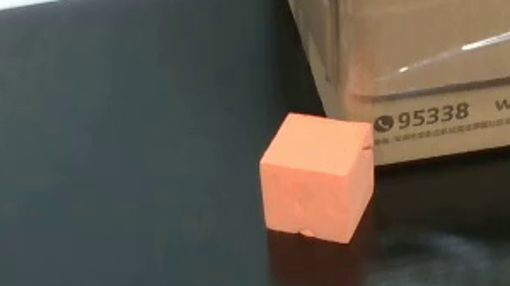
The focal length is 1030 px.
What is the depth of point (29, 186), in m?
0.48
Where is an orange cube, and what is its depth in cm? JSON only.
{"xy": [319, 160], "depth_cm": 41.0}
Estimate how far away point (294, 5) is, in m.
0.54
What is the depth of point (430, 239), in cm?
41.3
